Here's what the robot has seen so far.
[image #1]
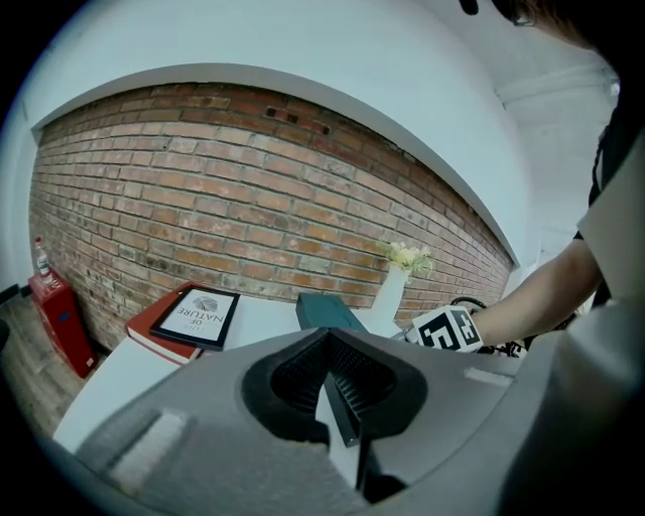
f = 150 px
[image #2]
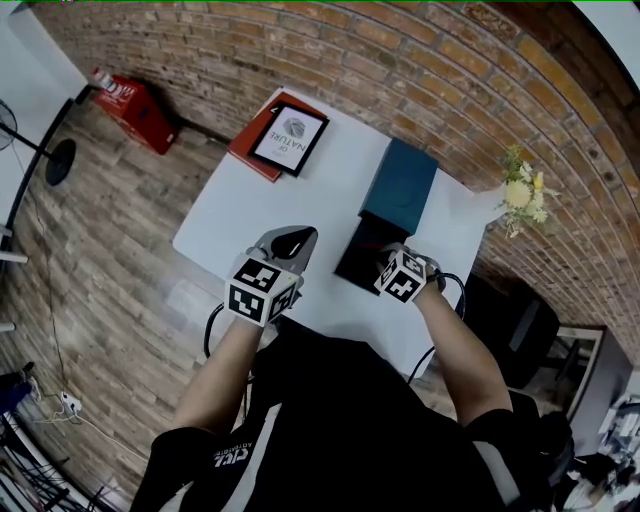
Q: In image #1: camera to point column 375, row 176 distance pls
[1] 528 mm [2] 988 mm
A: 1
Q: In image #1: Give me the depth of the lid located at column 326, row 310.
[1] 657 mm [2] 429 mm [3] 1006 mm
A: 2
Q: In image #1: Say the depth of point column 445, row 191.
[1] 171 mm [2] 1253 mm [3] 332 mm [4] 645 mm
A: 4
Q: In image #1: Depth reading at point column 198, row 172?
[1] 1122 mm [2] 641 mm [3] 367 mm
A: 3
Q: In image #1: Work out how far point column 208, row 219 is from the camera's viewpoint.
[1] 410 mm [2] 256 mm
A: 1
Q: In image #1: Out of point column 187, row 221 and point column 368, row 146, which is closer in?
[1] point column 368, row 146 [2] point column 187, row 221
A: 2
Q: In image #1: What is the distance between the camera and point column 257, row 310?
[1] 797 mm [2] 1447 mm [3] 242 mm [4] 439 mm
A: 4
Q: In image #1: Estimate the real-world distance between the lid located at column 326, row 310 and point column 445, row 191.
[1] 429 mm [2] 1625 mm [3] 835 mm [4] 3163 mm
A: 3
